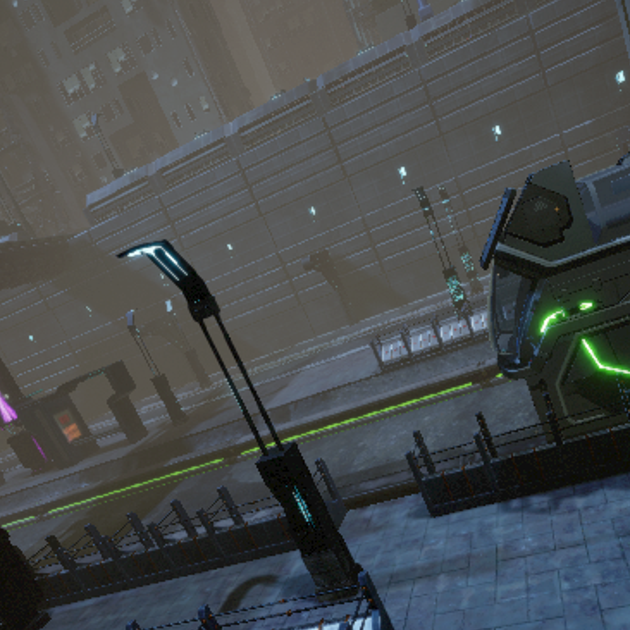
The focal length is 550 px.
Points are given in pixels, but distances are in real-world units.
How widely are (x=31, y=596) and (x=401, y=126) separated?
28.5m

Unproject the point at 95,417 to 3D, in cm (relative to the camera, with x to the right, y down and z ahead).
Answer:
(-1615, 805, 4372)

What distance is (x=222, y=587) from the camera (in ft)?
32.4

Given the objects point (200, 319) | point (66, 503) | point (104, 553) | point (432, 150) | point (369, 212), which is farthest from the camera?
point (369, 212)

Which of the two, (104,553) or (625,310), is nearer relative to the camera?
(625,310)

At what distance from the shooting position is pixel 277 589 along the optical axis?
8.99 m

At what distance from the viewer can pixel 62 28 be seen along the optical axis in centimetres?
5362

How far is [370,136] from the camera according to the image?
33.0 meters

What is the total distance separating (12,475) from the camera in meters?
32.7

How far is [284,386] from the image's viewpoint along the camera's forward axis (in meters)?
25.4

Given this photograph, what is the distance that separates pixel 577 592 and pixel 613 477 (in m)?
2.53

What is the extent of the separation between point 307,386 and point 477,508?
1508 centimetres

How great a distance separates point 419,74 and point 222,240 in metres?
15.6

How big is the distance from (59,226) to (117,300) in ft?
59.7

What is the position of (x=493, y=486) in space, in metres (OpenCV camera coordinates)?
(2.95, 2.85, 8.51)

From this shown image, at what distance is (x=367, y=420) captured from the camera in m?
18.8

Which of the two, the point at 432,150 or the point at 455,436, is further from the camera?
the point at 432,150

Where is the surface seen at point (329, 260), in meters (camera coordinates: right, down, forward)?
(1.14, -3.13, 34.89)

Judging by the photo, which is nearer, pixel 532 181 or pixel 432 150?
pixel 532 181

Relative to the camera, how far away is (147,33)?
5133cm

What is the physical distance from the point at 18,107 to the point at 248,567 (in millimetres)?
55800

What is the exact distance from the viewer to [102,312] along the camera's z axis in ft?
138

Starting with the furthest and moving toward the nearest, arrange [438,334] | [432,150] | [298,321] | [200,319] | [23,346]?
[23,346], [298,321], [432,150], [438,334], [200,319]
